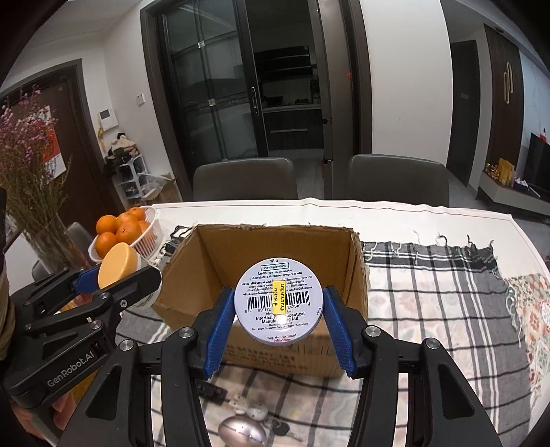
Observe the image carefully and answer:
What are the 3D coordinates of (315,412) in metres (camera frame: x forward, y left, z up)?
(0.204, -0.048, -0.230)

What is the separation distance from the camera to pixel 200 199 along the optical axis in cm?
71.4

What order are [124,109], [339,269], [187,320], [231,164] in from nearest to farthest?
1. [187,320]
2. [339,269]
3. [231,164]
4. [124,109]

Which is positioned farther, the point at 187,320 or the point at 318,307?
the point at 187,320

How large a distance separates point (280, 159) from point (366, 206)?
0.949 ft

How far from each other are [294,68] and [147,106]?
2359 mm

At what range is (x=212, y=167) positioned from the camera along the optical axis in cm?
67.1

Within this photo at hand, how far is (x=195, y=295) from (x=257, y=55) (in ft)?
11.56

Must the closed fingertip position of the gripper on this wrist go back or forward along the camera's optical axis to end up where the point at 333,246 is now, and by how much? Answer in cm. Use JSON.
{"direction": "forward", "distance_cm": 14.3}

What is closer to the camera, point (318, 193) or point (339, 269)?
point (339, 269)

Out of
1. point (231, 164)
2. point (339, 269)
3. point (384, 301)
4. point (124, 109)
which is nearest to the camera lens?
point (339, 269)

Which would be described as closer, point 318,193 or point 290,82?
point 318,193

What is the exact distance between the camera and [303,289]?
109mm

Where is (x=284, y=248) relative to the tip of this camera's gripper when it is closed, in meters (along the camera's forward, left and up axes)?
(0.163, -0.007, 0.021)

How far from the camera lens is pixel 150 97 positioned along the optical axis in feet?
3.85

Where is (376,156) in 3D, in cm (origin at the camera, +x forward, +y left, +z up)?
(58.1, -30.8, 25.2)

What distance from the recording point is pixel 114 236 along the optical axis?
0.42 metres

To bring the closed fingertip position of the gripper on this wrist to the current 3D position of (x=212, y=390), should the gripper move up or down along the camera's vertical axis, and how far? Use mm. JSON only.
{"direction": "down", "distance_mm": 155}

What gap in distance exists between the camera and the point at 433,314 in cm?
27.5

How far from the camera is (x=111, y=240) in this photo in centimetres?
40.5

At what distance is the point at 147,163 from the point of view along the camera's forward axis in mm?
1585

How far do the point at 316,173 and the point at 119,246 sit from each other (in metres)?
2.55

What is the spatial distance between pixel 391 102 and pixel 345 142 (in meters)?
0.50

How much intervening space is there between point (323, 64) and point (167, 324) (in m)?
1.62

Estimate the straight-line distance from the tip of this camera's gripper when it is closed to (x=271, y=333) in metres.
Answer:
0.03

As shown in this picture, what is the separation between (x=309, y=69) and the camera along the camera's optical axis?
250.9 cm

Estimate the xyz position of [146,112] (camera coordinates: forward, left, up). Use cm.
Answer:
(126.6, 107.4, 101.1)
